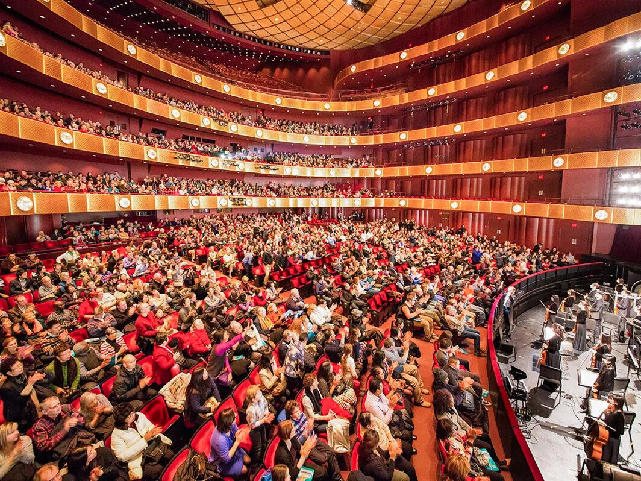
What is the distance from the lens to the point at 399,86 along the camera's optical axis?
76.2ft

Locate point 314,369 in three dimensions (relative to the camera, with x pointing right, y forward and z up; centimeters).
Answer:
(-9, 463, -184)

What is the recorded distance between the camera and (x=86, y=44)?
45.4 feet

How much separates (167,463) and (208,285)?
182 inches

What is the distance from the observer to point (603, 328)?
27.7 feet

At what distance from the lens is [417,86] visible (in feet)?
72.0

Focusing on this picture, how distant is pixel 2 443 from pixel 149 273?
6.50m

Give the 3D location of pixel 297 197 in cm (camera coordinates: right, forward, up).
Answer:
(-160, 2284, 304)

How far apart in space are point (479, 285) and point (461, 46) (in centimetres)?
1587

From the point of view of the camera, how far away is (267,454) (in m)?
2.99

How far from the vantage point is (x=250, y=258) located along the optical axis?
9817mm

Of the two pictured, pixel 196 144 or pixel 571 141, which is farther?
pixel 196 144

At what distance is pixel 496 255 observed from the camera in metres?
12.5

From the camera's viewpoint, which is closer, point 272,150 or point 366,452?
point 366,452

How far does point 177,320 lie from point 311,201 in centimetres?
1826

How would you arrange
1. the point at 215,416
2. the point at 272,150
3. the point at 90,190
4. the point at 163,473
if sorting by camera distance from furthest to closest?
the point at 272,150, the point at 90,190, the point at 215,416, the point at 163,473

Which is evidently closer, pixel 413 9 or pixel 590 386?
pixel 590 386

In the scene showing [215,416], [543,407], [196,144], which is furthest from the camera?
[196,144]

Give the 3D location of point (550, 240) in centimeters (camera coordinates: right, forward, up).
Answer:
(1117, 1563, -1)

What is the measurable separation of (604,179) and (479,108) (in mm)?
7912

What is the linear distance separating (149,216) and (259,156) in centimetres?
856

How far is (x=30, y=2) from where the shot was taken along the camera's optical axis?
10741 millimetres

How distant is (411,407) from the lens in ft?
15.0
